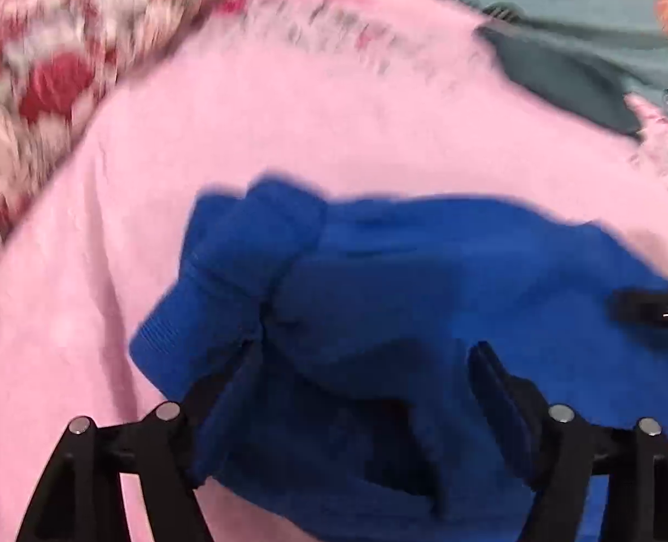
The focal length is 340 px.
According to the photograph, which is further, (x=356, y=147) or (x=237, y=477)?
(x=356, y=147)

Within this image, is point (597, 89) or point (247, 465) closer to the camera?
point (247, 465)

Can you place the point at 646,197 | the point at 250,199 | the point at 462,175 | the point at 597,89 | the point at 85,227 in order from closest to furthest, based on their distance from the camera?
the point at 250,199 → the point at 85,227 → the point at 462,175 → the point at 646,197 → the point at 597,89

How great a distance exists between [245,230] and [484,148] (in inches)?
8.33

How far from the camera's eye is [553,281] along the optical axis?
14.1 centimetres

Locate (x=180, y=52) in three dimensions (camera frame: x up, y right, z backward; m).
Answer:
(0.226, -0.169, -0.272)

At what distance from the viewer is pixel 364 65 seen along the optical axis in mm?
280

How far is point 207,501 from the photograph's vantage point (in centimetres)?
10.7

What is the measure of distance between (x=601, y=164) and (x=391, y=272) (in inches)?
12.48

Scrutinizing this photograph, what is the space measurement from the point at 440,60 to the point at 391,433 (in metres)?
0.366

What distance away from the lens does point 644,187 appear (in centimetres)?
25.6

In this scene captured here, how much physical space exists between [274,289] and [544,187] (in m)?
0.231

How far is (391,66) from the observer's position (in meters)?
0.285

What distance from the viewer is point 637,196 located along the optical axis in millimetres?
245

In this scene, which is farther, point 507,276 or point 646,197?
point 646,197

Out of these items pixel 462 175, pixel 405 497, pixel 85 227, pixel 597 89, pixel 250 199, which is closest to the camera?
pixel 405 497

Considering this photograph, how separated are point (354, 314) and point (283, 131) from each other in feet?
0.542

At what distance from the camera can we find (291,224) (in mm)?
119

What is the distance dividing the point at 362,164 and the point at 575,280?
0.149 metres

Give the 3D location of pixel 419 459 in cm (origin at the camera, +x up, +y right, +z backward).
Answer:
(-6.8, 2.9, -10.4)

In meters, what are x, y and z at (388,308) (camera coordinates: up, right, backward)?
(-0.013, 0.018, -0.110)

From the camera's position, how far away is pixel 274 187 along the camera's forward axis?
127mm

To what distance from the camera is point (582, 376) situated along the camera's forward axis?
131 mm
